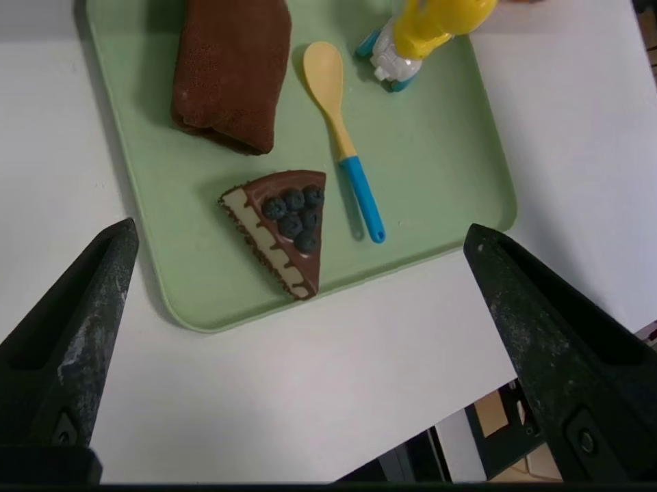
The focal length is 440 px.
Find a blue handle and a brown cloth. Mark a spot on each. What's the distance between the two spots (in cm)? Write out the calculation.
Blue handle: pixel (350, 165), depth ~ 37.1 cm
Brown cloth: pixel (234, 46), depth ~ 29.6 cm
Gap in the image plane ~ 11.3 cm
Depth gap = 37.1 - 29.6 = 7.5 cm
Distance = sqrt(gap in the image plane**2 + depth gap**2) = sqrt(11.3**2 + 7.5**2) = 13.6 cm
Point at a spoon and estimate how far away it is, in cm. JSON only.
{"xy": [322, 62], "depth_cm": 38.0}
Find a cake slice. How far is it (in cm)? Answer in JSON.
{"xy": [274, 206], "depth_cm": 29.3}
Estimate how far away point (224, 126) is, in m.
0.305
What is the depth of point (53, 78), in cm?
29.8
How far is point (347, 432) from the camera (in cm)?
35.0
